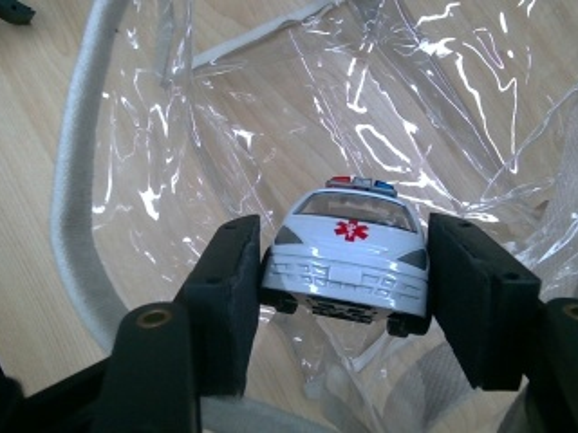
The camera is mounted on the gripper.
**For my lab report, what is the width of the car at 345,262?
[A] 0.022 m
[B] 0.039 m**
[B]

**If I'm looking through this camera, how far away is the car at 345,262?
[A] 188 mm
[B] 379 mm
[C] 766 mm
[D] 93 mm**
[D]

